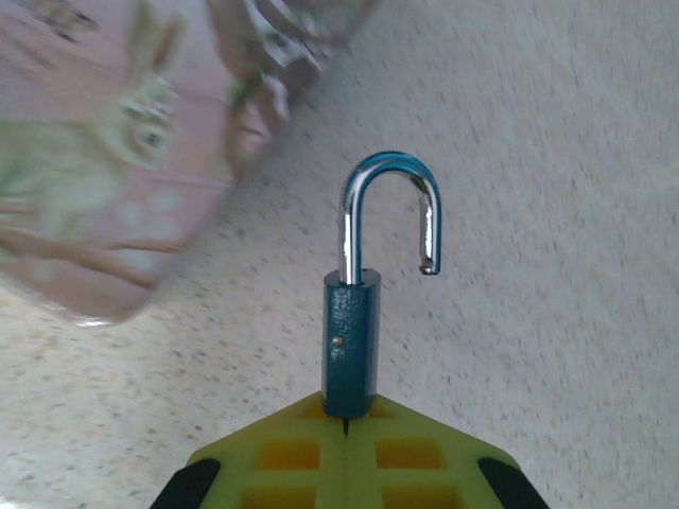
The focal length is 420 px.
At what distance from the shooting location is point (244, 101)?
13.9 cm

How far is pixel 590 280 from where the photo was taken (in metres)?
0.293

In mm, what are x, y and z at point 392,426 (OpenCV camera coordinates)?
(9, 30, 74)

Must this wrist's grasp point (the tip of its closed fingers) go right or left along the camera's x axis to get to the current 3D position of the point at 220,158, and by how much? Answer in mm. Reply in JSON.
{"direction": "left", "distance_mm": 41}

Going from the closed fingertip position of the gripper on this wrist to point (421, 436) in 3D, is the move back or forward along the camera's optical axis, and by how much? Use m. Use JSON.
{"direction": "back", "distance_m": 0.022}

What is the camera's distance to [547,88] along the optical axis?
29.7 centimetres

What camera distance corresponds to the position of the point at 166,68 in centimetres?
13.2

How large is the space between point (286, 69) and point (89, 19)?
2.44 inches

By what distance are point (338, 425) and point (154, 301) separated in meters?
0.158

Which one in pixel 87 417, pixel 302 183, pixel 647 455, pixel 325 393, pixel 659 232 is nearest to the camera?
pixel 325 393

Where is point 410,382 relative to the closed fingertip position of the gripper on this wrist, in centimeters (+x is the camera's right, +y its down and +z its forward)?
(3.9, 3.7, 14.9)

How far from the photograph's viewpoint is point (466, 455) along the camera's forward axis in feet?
0.209

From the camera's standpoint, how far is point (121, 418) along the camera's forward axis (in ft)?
0.636

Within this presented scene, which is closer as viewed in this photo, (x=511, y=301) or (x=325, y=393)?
(x=325, y=393)

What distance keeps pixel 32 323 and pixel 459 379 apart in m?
0.226

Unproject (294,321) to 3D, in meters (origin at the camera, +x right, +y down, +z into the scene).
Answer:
(-0.025, 0.034, 0.224)

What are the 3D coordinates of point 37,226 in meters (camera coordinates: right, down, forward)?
(-0.086, -0.009, 0.117)

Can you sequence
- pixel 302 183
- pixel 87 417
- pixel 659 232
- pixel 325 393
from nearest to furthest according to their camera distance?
1. pixel 325 393
2. pixel 87 417
3. pixel 302 183
4. pixel 659 232

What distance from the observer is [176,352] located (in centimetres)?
20.4

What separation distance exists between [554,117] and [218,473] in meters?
0.321

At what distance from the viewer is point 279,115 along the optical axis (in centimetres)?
14.4

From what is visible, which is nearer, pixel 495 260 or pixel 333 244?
pixel 333 244

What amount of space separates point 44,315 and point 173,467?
93 millimetres

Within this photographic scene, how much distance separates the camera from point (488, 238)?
0.881 ft

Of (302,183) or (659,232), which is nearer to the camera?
(302,183)

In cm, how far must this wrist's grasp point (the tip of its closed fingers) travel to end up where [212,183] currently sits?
8.4

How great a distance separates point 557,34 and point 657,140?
119 millimetres
